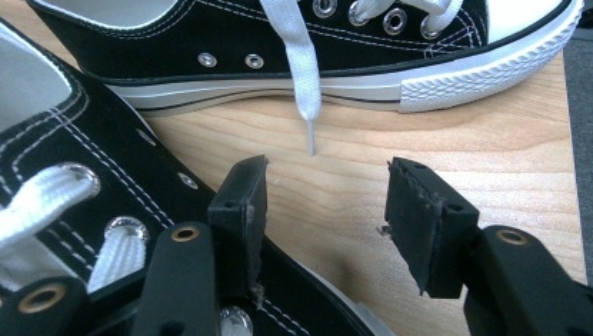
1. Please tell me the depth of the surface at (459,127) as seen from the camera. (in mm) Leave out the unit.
157
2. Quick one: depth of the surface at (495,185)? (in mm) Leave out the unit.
140
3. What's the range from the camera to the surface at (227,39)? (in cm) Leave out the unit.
13
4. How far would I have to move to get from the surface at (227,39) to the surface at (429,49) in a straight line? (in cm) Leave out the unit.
9
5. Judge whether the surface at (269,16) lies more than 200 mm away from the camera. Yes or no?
no
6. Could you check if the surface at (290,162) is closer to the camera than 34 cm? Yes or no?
yes
